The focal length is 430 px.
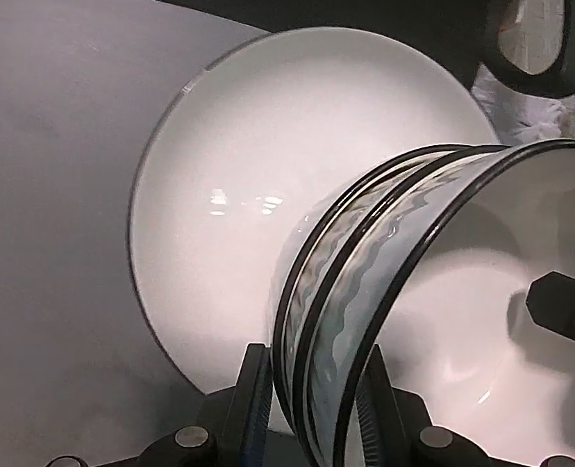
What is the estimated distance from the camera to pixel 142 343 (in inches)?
7.38

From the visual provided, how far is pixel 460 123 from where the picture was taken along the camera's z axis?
17.6cm

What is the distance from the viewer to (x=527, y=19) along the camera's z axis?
79.5 centimetres

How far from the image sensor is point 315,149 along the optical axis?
0.572 feet

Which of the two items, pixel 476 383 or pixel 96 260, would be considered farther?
pixel 96 260

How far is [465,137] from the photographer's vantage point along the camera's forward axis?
17.8 cm

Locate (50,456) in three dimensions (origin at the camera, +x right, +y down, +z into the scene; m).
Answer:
(-0.124, 0.113, 0.173)

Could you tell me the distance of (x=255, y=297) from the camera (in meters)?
0.167

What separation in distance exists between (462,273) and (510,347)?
36 millimetres

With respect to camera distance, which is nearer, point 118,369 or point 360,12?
point 118,369

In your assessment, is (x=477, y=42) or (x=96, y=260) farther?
(x=477, y=42)

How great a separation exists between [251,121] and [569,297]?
0.425 ft

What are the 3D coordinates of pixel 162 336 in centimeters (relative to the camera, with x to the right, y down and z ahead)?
(-4.6, 3.7, 14.8)

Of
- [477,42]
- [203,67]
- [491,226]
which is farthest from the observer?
[477,42]

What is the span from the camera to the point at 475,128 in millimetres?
175

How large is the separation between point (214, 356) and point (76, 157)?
0.360 feet

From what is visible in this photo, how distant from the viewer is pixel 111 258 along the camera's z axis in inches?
7.22

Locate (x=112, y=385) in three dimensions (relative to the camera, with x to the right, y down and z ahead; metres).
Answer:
(-0.085, 0.072, 0.183)

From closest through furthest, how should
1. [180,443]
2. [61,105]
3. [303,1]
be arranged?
[180,443] < [61,105] < [303,1]

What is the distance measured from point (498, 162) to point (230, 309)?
116 mm

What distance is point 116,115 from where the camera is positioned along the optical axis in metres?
0.183

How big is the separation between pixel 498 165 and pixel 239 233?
11.1 cm

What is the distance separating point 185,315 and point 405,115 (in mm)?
125
